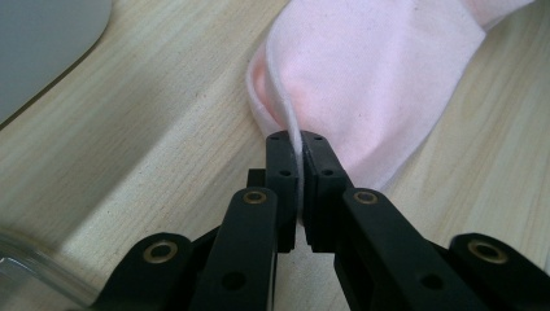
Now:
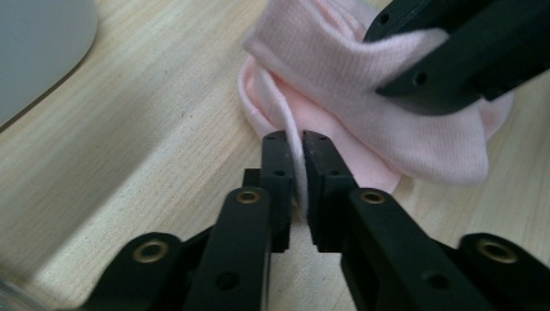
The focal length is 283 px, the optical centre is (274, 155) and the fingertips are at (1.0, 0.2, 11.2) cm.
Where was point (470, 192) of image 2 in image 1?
[477, 169]
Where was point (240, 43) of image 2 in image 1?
[251, 25]
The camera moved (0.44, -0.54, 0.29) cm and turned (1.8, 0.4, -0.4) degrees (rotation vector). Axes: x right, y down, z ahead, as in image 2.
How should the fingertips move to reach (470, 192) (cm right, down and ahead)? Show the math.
In image 1: (477, 169)
Lens distortion: small
With the camera's turn undone = (477, 169) rotated by (-1.8, -0.4, 0.4) degrees = (474, 179)
Parallax in y = 179 - 192 = -13 px
Pixels from centre = 179 - 155 = 24 px
Depth = (focal length · move down - pixels from centre · move ahead) / parallax = (283 · (-0.54) - 24 · 0.29) / (-13) = (-152.82 - 6.96) / (-13) = -159.78 / (-13) = 12.3 cm
Right of the camera = (x - centre x) · depth / focal length = (470 - 274) · 12.3 / 283 = 8.5 cm
Down from the camera = (y - centre y) · depth / focal length = (192 - 155) · 12.3 / 283 = 1.6 cm
From the fingertips = (right, down, depth) - fingertips = (8.5, 1.6, 12.3) - (1.0, 0.2, 11.2) = (7.5, 1.4, 1.1) cm
If I closed now, would that point be between the fingertips? no
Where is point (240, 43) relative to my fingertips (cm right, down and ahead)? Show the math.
In image 1: (251, 25)
Lens distortion: small
With the camera's turn undone = (251, 25) rotated by (-1.8, -0.4, 0.4) degrees = (250, 35)
Parallax in x = 250 - 240 = 10 px
Pixels from centre = 250 - 274 = -24 px
Depth = (focal length · move right - pixels from centre · move ahead) / parallax = (283 · 0.44 - (-24) · 0.29) / 10 = (124.52 - (-6.96)) / 10 = 131.48 / 10 = 13.1 cm
Right of the camera = (x - centre x) · depth / focal length = (240 - 274) · 13.1 / 283 = -1.6 cm
Down from the camera = (y - centre y) · depth / focal length = (43 - 155) · 13.1 / 283 = -5.2 cm
From the fingertips = (right, down, depth) - fingertips = (-1.6, -5.2, 13.1) - (1.0, 0.2, 11.2) = (-2.6, -5.4, 1.9) cm
If I closed now, would that point be between the fingertips? no
